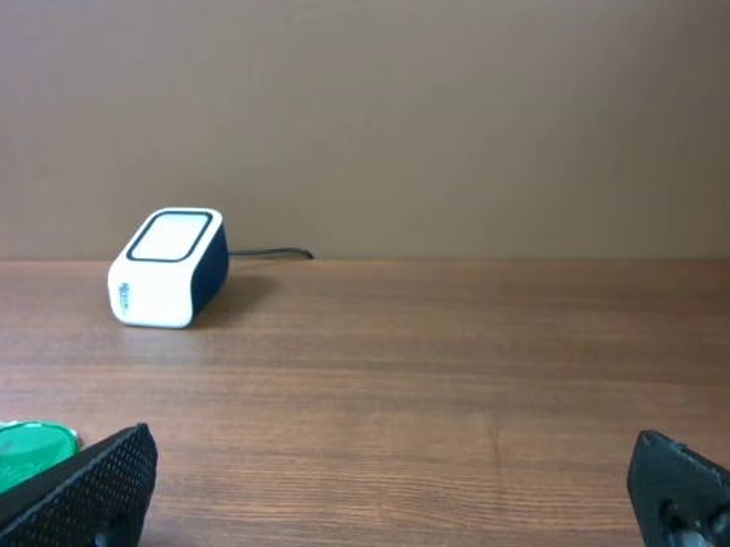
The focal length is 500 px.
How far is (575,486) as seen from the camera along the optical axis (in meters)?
0.305

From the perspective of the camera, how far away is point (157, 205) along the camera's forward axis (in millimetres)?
640

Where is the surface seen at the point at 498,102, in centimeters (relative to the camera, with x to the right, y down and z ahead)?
(15.0, -19.3, 54.6)

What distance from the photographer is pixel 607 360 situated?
1.386 feet

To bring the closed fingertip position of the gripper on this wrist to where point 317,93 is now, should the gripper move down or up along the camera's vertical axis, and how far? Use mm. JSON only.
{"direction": "up", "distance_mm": 239}

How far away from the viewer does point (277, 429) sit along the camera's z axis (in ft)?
1.205

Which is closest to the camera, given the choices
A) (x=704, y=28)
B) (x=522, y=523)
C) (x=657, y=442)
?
(x=657, y=442)

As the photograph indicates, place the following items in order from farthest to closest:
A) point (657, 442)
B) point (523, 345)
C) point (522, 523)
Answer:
1. point (523, 345)
2. point (522, 523)
3. point (657, 442)

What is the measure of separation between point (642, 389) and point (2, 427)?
46.7 centimetres

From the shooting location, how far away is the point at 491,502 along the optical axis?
298 millimetres

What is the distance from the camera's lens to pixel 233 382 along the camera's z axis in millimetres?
422

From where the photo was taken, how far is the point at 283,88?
56.3cm

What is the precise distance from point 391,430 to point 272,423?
0.089 metres

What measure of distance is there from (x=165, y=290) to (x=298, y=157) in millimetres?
222

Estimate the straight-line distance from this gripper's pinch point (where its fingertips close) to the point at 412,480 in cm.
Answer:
24.5

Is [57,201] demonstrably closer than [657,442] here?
No

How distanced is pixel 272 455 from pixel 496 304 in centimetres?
28.5

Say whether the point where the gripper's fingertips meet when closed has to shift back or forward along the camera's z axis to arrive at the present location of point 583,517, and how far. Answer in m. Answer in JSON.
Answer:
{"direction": "forward", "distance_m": 0.190}

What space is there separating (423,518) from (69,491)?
0.259m

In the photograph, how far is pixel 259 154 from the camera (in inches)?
23.59

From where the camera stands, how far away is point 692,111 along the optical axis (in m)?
0.529

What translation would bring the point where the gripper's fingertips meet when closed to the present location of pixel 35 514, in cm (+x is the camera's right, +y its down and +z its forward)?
(-4.8, -0.3, -2.8)

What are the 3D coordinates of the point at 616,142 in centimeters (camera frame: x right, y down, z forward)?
(29.2, -15.2, 55.2)

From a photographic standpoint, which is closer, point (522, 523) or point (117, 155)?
point (522, 523)

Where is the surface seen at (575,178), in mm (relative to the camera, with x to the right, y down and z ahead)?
(253, -114, 575)

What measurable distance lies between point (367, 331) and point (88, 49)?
0.445m
